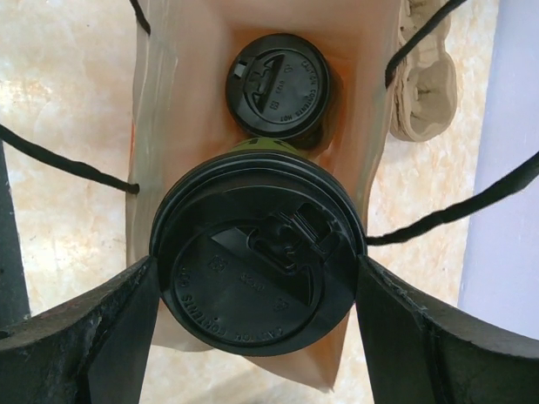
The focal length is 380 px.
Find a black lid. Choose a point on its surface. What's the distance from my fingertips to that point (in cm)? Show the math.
Where the fingertips would meet: at (259, 263), depth ≈ 14.9 cm
Black lid: at (257, 235), depth ≈ 13.3 cm
Ahead = object depth - fingertip depth = 13.3 - 14.9 = -1.6 cm
Right of the fingertips ≈ 0.0 cm
Down from the fingertips ≈ -1.2 cm
Distance = sqrt(ahead^2 + right^2 + down^2) = sqrt((-1.6)^2 + 0.0^2 + (-1.2)^2) = 2.0 cm
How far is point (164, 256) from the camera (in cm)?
13.4
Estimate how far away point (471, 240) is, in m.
0.715
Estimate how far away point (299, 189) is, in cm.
13.1
